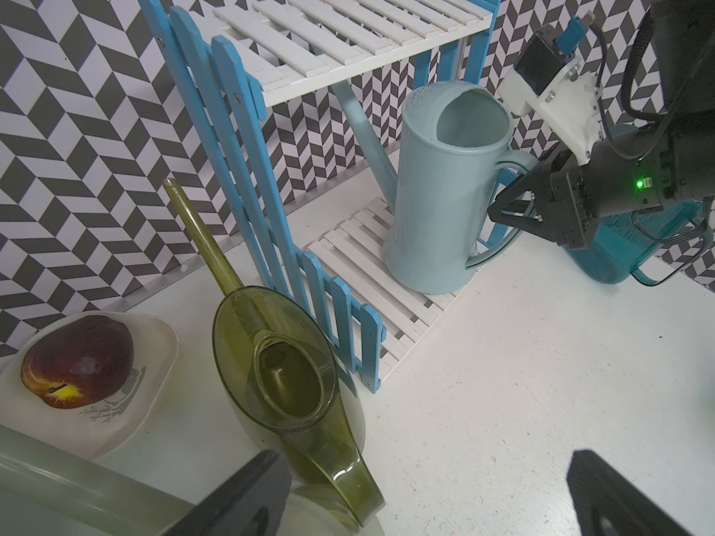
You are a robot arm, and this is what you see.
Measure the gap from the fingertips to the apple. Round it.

36 cm

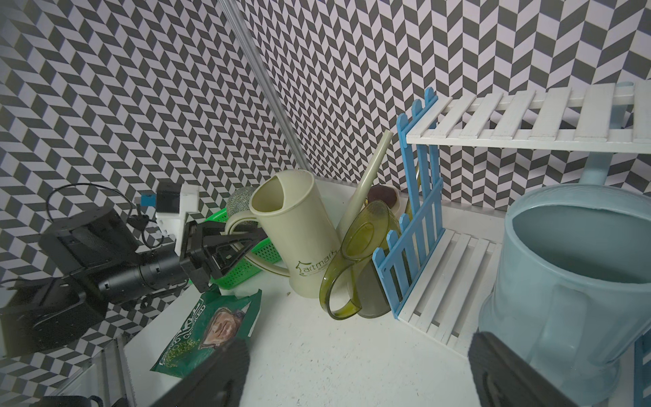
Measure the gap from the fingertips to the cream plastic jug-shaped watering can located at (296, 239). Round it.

23 cm

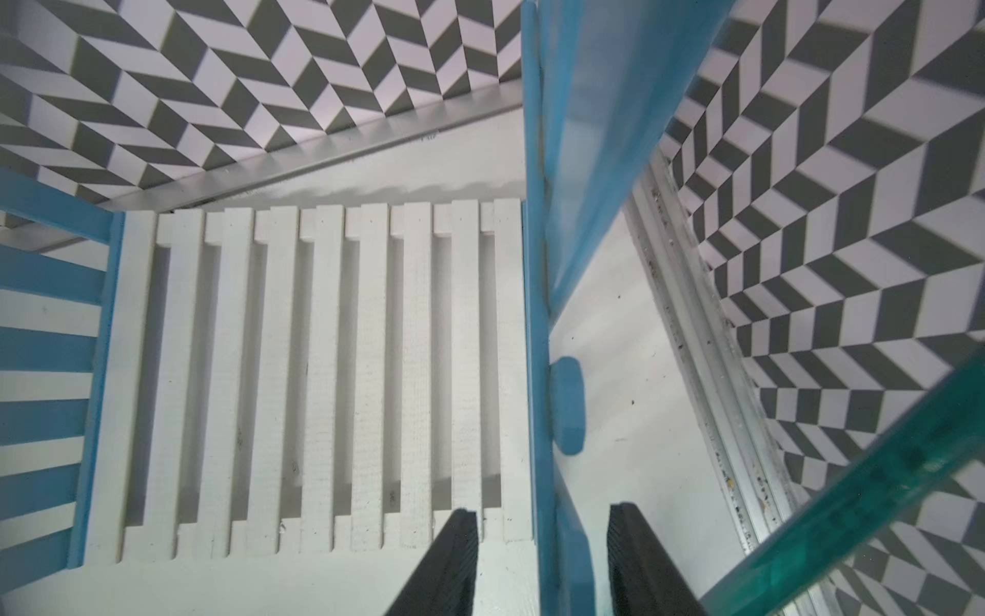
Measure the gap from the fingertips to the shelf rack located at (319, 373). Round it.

19 cm

